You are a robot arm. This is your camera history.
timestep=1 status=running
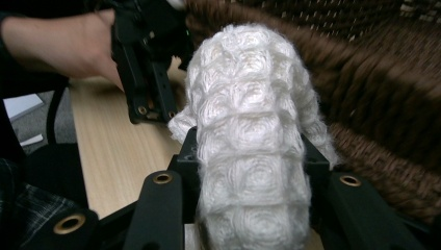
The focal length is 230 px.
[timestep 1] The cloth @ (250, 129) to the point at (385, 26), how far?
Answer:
0.382m
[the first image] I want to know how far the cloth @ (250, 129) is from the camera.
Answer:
0.065m
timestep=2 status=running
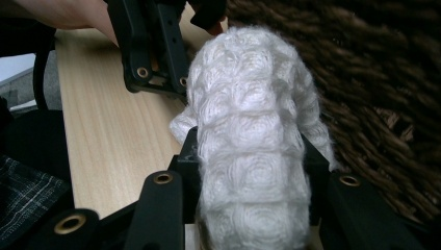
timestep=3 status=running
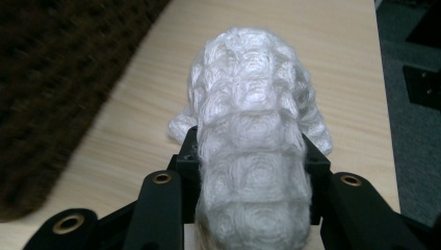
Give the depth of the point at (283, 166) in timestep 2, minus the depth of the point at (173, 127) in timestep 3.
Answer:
-0.064m
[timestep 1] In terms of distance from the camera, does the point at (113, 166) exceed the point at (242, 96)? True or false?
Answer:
True
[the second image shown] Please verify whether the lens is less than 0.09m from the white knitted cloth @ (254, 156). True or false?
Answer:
True
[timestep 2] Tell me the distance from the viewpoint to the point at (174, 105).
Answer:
0.177m
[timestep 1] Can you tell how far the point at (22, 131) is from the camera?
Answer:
1.177m
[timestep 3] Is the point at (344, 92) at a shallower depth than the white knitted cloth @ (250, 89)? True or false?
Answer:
False
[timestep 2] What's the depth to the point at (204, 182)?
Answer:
0.069m
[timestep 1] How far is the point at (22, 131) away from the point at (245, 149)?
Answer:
1.527m
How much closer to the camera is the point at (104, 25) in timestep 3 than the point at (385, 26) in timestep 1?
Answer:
0.181m
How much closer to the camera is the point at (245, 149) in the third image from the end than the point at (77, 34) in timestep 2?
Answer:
0.180m
